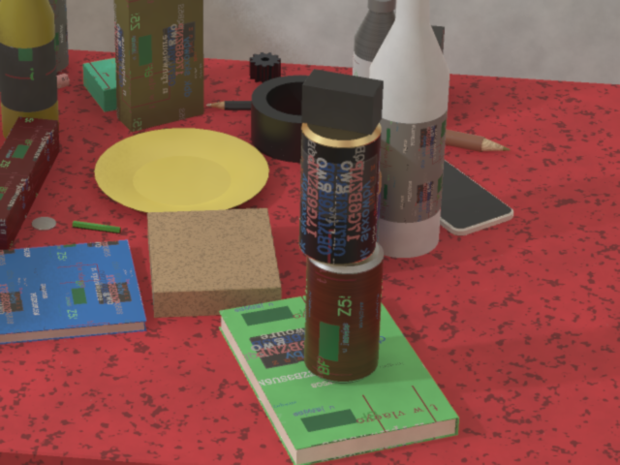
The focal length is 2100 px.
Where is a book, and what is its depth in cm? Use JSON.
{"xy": [328, 407], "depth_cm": 181.2}
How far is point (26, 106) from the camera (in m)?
2.20
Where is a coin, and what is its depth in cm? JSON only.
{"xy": [44, 224], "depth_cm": 208.7}
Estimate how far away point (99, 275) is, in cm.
199.3
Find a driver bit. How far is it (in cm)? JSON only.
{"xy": [96, 227], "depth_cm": 208.0}
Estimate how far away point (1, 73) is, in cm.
219.6
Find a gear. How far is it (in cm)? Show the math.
Location: (264, 67)
Edge pixels: (249, 67), (280, 67)
Apparent size = 280 - 249 = 31 px
Physical size ≈ 3.5 cm
Distance = focal length · physical size / apparent size = 2100 · 3.5 / 31 = 237.1 cm
